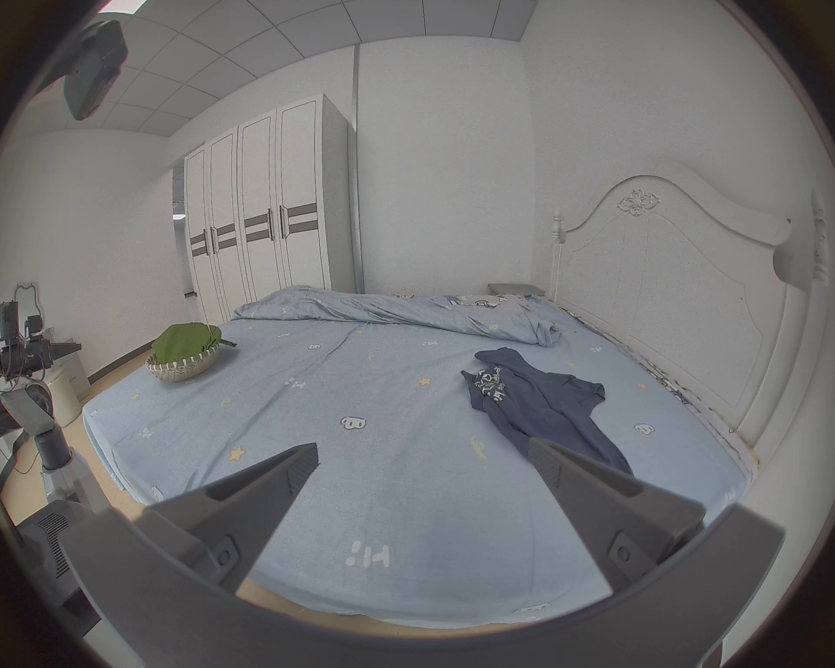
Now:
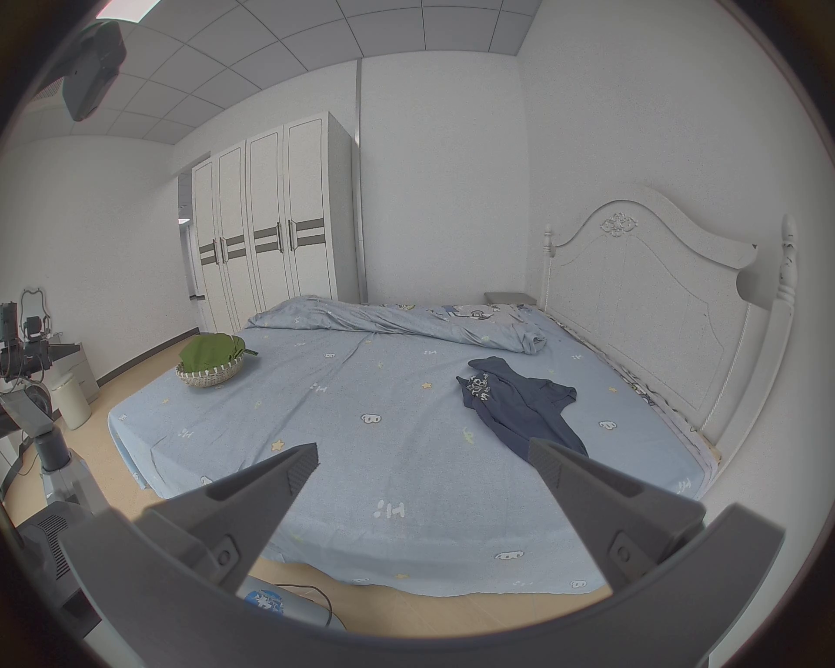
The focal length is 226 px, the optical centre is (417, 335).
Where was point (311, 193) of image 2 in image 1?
[304, 177]
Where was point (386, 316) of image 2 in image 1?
[381, 304]
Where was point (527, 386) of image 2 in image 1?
[547, 382]
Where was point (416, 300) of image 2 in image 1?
[415, 291]
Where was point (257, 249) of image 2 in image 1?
[248, 238]
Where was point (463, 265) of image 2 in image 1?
[466, 255]
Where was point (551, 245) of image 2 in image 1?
[560, 231]
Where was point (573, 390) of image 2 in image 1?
[601, 387]
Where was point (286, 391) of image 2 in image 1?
[258, 387]
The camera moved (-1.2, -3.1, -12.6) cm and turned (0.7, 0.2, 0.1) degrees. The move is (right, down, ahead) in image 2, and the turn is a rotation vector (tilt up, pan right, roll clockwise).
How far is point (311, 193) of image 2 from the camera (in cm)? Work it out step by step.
In image 1: (304, 177)
Lens distortion: too large to triangulate
Estimated depth: about 140.3 cm
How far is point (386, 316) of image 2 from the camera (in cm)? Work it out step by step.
In image 1: (381, 304)
Lens distortion: small
With the camera's turn undone = (381, 304) rotated by (-0.7, -0.2, -0.1) degrees = (380, 307)
Parallax in y = 307 - 316 = -9 px, too small to triangulate
Estimated depth: about 114.1 cm
